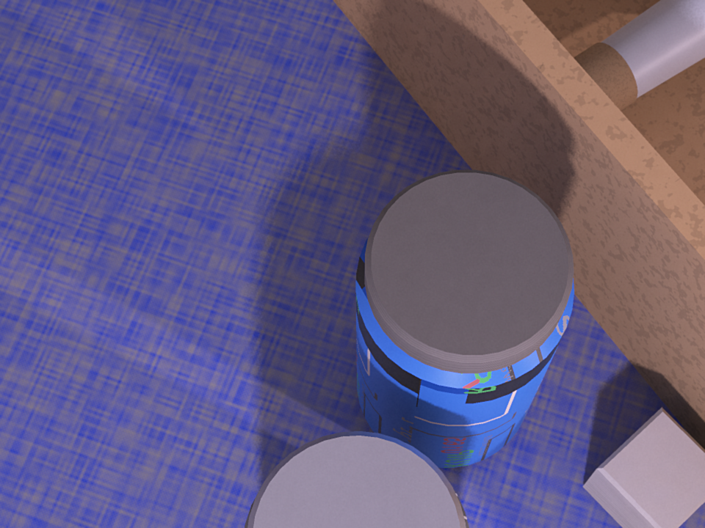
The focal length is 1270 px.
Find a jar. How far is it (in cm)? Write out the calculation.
Location: (460, 312)
Edge pixels: (357, 269), (551, 358)
Size in the image = √((551 - 357)² + (358 - 269)²) = 213 px
True size ≈ 7.1 cm
Distance from the camera = focal length · true size / size in the image = 1270 · 7.1 / 213 = 42.3 cm
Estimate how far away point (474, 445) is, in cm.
48.6
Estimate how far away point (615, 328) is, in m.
0.532
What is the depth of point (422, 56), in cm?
54.7
